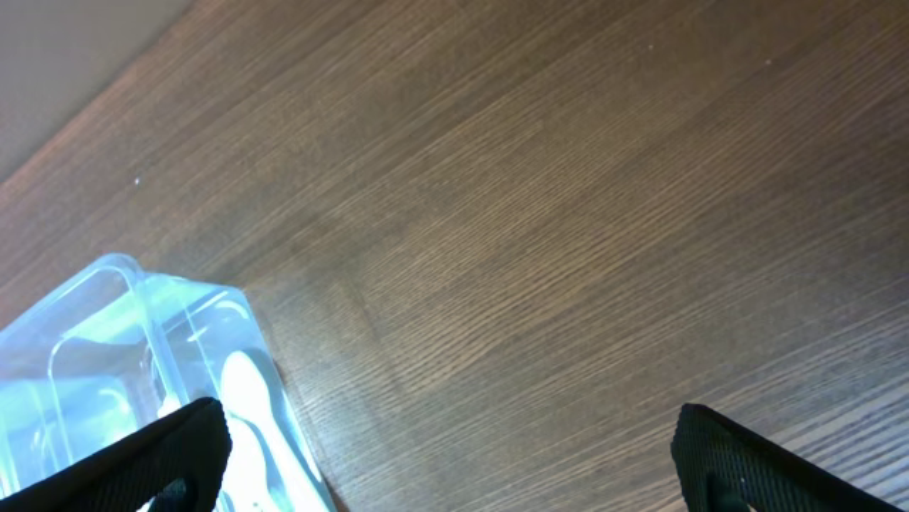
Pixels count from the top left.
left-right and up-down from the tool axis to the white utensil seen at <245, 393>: Left by 0.147 m; down by 0.154 m.
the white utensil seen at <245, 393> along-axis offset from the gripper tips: 0.183 m.
